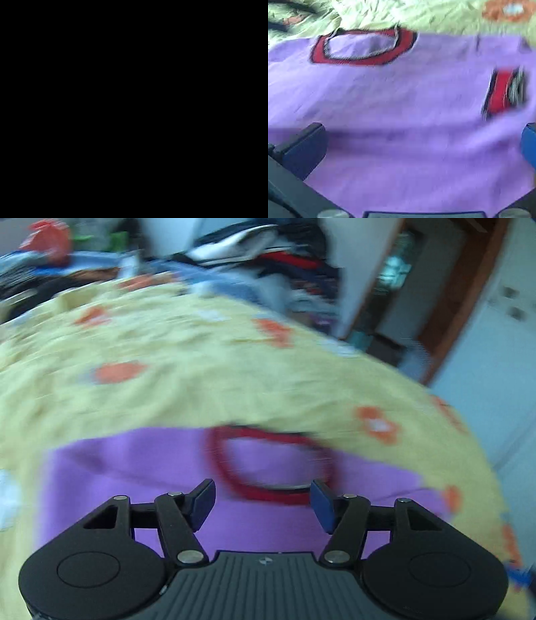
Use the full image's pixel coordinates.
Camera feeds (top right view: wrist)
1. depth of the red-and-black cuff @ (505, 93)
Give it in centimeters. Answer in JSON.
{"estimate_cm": 27.8}
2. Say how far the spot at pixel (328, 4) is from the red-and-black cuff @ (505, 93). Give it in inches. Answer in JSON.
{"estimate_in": 19.1}
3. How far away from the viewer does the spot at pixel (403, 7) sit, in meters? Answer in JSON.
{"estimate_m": 0.528}
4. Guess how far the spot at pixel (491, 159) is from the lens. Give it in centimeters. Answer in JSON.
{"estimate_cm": 23.6}
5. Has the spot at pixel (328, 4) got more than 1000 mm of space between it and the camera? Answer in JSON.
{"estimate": false}
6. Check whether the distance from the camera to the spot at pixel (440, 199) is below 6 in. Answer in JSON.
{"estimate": false}
